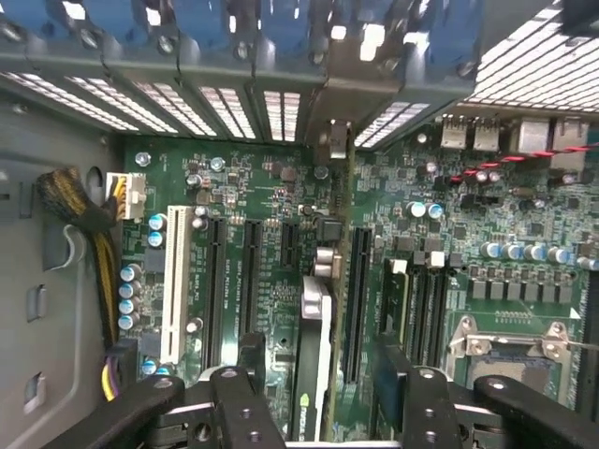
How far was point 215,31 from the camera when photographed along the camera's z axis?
8.9cm

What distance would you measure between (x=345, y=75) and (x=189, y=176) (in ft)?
0.400

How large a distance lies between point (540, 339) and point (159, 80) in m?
0.240

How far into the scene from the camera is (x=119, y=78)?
109 millimetres

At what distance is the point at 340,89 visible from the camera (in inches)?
4.17

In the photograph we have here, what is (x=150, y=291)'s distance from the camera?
8.23 inches

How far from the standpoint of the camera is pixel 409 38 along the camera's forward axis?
0.098 m

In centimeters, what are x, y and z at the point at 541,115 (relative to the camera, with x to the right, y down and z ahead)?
(11.9, -5.6, 17.8)

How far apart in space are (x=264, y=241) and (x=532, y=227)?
15.7 centimetres

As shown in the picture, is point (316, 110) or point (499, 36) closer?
point (499, 36)

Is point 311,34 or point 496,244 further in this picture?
point 496,244

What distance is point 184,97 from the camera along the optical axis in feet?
0.413

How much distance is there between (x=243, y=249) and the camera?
208 millimetres

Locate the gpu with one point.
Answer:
[314, 346]

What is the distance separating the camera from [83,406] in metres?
0.191

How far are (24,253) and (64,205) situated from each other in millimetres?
25

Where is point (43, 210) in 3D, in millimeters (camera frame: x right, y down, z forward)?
(-106, -8, 152)

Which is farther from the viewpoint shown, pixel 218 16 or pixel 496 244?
pixel 496 244

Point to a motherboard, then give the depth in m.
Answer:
(271,201), 0.209 m
